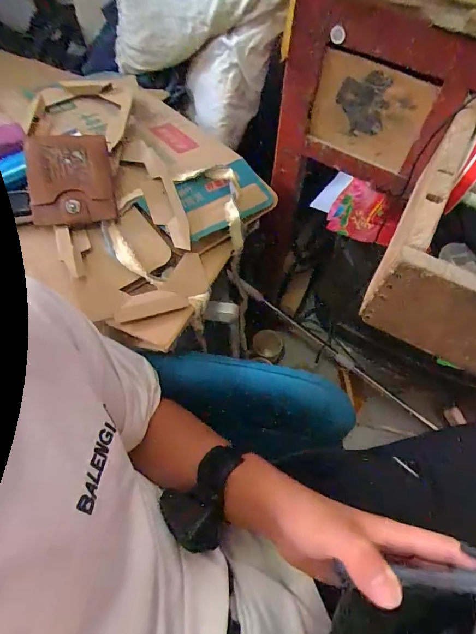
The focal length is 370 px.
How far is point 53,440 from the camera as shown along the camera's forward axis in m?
0.245

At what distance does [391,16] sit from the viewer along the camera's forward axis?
0.337 meters

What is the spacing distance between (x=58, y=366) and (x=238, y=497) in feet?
0.613

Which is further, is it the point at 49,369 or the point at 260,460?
the point at 260,460

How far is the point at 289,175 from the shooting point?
56.7 cm

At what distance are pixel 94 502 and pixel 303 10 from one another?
0.484 metres

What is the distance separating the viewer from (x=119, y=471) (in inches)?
11.33

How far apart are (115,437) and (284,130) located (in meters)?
0.441

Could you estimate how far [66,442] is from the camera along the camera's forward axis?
252 millimetres

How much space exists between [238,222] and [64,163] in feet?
0.749

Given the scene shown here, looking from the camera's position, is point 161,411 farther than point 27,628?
Yes

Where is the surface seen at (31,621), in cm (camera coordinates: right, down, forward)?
(-11.2, 16.6, 20.0)

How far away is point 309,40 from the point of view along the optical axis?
0.399 meters

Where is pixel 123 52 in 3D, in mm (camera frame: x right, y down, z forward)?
(-217, -503, 695)

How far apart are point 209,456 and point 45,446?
0.169m

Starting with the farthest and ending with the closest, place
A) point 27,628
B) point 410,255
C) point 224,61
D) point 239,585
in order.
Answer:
point 224,61, point 239,585, point 410,255, point 27,628

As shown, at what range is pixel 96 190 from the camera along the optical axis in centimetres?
45.0

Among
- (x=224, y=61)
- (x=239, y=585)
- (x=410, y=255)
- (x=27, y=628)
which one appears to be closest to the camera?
(x=27, y=628)

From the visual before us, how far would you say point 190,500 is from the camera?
0.338 m

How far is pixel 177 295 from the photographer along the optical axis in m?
0.441

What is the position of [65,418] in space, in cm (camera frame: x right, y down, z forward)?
(-12.2, 7.2, 25.8)

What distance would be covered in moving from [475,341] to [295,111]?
1.170 feet

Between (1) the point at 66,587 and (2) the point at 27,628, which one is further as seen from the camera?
(1) the point at 66,587
